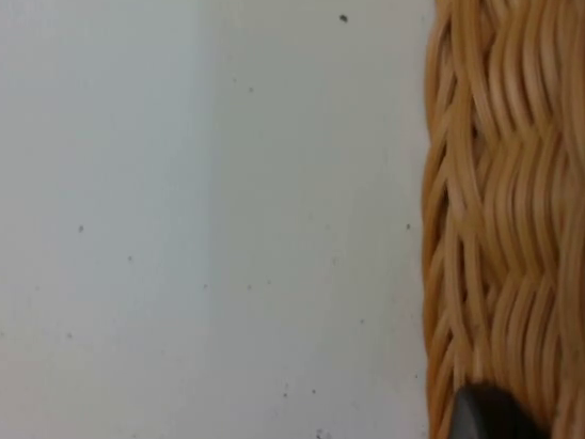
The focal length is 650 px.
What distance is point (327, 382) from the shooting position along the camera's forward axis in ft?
0.412

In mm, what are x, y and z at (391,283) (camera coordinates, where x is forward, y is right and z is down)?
(131, 20, 13)

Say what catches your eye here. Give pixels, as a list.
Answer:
- weave [517, 212]

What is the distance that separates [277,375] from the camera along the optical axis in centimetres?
12.2

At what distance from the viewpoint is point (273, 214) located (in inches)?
4.79

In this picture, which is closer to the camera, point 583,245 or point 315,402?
point 583,245

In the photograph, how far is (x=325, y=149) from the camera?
12.6 cm

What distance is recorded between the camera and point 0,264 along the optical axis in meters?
0.104

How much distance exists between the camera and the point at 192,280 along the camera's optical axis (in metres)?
0.116

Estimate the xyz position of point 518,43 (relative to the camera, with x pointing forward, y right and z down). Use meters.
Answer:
(0.110, 0.037, -0.029)

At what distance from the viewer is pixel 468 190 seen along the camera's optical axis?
11.9 cm

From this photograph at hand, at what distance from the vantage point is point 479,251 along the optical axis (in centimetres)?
11.8

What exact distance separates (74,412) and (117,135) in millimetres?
47

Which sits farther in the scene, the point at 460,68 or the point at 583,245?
the point at 460,68

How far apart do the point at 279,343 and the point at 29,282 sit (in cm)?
4.5

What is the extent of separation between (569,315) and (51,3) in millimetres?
93
